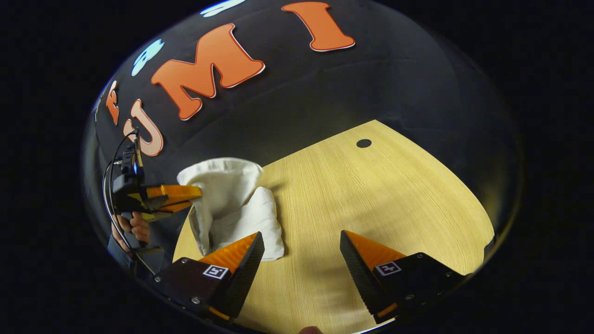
* **the spot at (x=335, y=227) camera range:** 30.3 cm.
* **measured depth of the table at (x=371, y=195):** 32.1 cm.
